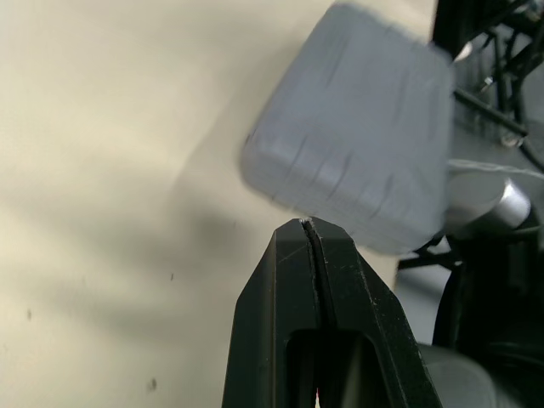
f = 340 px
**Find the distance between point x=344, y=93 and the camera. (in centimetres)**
20.3 cm

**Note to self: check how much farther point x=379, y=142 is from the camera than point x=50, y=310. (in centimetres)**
5.9 cm

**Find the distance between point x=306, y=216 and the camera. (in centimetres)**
19.6 cm

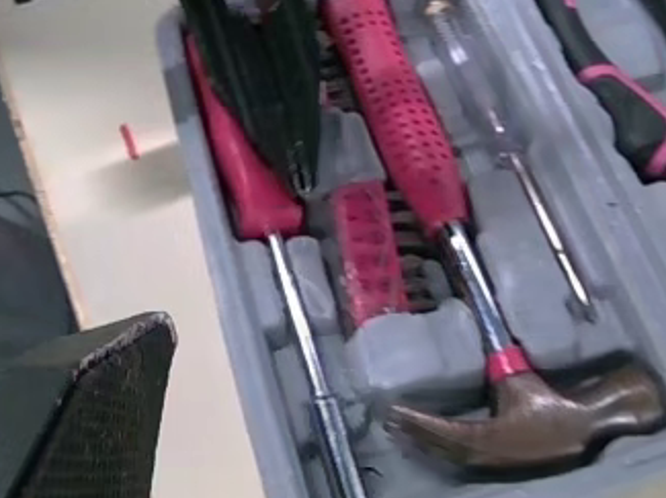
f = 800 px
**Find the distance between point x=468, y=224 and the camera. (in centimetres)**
24.3 cm

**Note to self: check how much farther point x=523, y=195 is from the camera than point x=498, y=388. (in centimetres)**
3.4 cm

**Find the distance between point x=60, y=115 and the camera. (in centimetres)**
29.0 cm

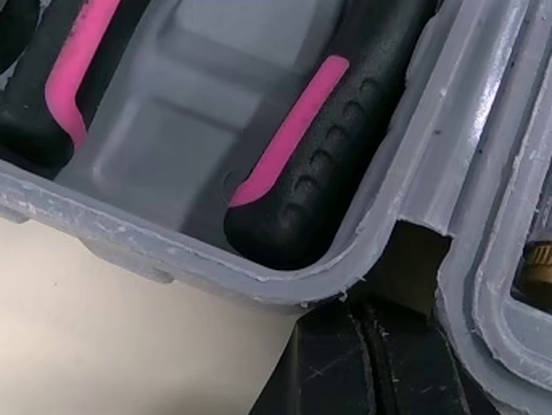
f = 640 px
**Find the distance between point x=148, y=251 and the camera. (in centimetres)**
8.3 cm

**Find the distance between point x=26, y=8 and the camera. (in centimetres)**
10.7 cm

